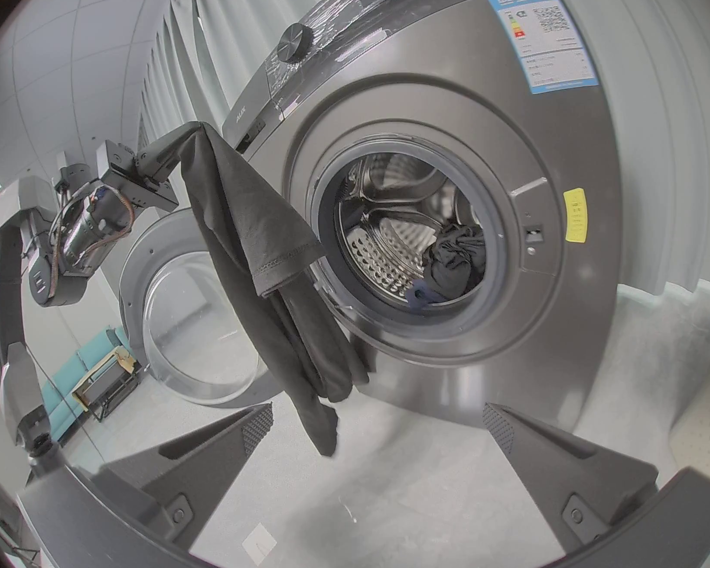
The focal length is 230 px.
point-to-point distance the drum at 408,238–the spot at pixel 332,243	285 millimetres
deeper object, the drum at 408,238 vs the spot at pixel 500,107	the drum at 408,238
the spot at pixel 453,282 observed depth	400 millimetres
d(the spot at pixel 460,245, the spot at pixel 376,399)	514 millimetres
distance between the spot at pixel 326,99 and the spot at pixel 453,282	361 millimetres
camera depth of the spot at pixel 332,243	428 millimetres
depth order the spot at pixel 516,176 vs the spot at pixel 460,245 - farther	the spot at pixel 460,245
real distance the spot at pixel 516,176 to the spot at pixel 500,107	70 millimetres
